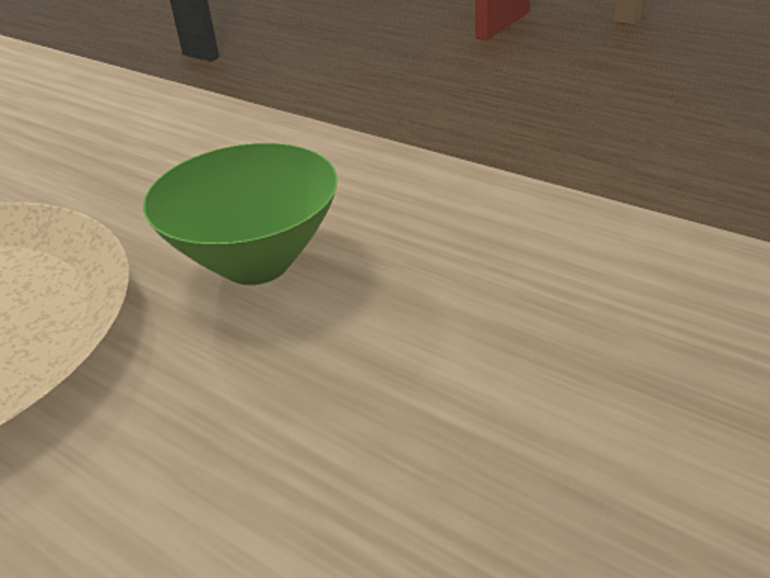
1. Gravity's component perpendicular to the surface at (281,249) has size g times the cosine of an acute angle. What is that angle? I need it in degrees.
~59°
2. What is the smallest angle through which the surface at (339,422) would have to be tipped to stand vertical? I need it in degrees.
~90°
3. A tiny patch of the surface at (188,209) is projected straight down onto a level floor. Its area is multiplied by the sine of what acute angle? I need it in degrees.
~33°
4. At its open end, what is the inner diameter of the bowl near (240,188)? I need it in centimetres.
~9 centimeters
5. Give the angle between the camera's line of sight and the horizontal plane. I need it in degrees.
~38°
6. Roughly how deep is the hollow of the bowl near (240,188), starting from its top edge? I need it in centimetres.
~4 centimeters
